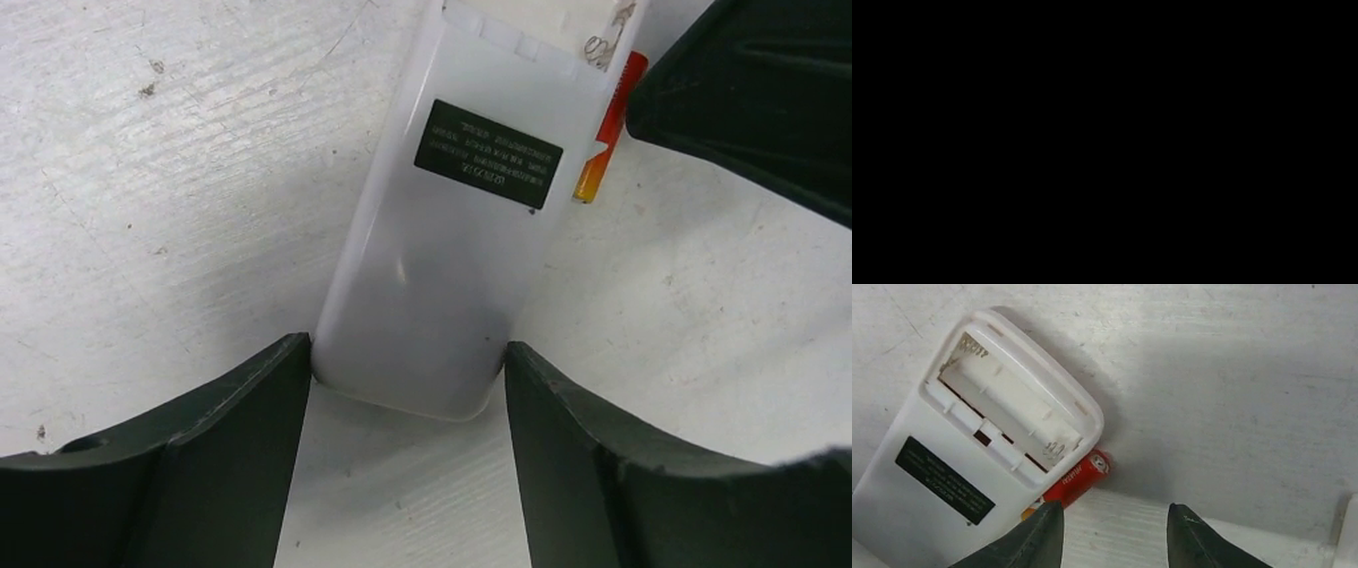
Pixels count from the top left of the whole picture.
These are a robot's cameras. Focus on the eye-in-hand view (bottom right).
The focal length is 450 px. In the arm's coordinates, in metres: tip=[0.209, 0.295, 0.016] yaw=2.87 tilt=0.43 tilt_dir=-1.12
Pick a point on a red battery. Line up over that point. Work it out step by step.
Red battery: pixel (1080, 477)
Where the gripper would land: (1124, 492)
Gap right in the image ≈ -0.014 m
Gap up in the image ≈ 0.009 m
Image right, in the arm's axes = (cos(yaw), sin(yaw)) = (cos(2.87), sin(2.87)) = (-0.963, 0.268)
Image up, in the arm's axes = (-sin(yaw), cos(yaw)) = (-0.268, -0.963)
Move = gap right × image right + gap up × image up = -0.014 × (-0.963, 0.268) + 0.009 × (-0.268, -0.963) = (0.011, -0.012) m
Goal = tip + move = (0.209, 0.295) + (0.011, -0.012) = (0.220, 0.283) m
Distance to move = √(0.011² + (-0.012)²) = 0.016 m
Lined up before the move (within 0.02 m)? 0.016 < 0.02, so yes
